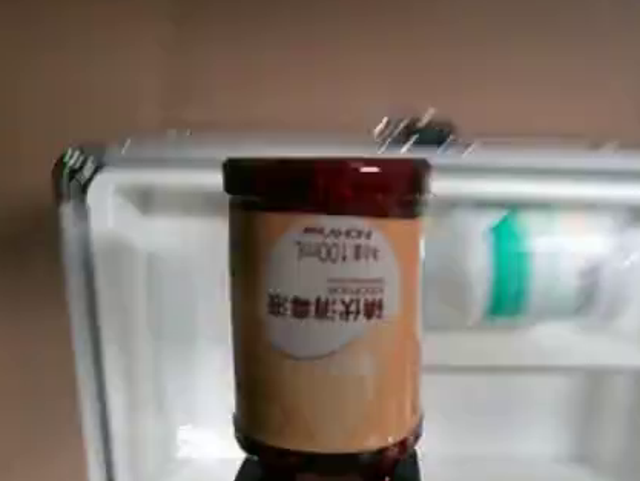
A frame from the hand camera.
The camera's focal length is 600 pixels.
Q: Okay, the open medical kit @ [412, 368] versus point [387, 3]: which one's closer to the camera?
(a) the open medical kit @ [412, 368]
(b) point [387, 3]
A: a
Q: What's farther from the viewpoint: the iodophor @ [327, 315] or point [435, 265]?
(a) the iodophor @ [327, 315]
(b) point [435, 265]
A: b
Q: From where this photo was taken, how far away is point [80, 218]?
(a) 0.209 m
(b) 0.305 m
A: a
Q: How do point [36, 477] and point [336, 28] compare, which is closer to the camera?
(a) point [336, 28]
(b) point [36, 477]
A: a
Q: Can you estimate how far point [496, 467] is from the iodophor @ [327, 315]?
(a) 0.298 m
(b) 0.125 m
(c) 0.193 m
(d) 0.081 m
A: c
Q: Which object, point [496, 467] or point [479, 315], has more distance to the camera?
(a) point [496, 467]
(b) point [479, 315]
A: a
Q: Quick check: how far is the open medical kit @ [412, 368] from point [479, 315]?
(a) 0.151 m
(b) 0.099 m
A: b
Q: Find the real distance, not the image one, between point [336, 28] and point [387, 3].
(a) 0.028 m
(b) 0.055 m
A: a
